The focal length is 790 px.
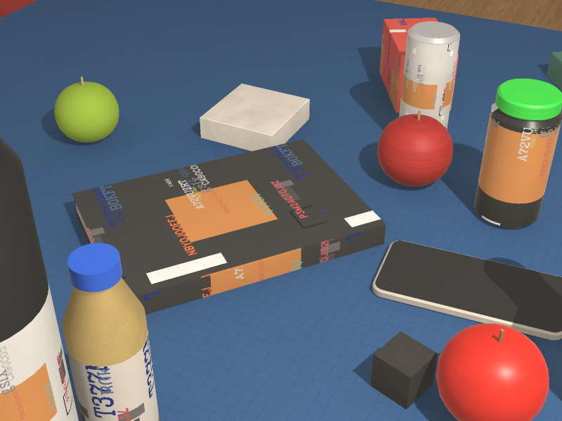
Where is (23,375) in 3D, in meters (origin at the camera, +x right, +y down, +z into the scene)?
(-0.139, 0.090, 0.425)

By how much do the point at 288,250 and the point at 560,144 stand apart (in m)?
0.378

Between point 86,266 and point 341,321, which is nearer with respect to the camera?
point 86,266

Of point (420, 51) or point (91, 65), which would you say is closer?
point (420, 51)

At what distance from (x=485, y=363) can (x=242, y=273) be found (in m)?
0.232

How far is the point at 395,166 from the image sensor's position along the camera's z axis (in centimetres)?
77.3

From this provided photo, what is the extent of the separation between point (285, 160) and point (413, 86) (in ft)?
0.506

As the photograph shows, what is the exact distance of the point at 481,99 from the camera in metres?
0.964

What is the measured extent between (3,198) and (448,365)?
1.023 feet

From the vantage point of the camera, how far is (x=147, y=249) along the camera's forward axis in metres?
0.682

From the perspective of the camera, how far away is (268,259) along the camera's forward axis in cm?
67.4

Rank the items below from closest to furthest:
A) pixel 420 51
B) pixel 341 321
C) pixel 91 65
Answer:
pixel 341 321, pixel 420 51, pixel 91 65

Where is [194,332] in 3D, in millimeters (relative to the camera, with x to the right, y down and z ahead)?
(-69, 98, 631)

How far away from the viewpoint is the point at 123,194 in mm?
751

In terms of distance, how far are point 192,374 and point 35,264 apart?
0.214 metres

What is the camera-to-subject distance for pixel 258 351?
61.3cm

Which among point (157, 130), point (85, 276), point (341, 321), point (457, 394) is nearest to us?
point (85, 276)

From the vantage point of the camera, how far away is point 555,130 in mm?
687

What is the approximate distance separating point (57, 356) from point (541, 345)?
37.5 centimetres

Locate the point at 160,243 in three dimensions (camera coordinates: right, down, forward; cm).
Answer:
(-10.6, 2.9, 68.9)

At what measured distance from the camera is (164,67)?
3.404ft

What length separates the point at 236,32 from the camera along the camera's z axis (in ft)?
3.724

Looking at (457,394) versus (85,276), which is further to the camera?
(457,394)
